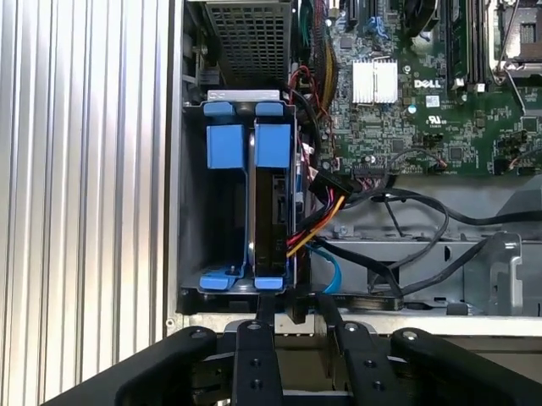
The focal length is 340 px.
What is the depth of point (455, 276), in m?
0.247
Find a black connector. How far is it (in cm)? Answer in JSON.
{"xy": [324, 179], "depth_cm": 19.5}
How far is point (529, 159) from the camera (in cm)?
32.9
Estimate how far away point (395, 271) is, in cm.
25.0
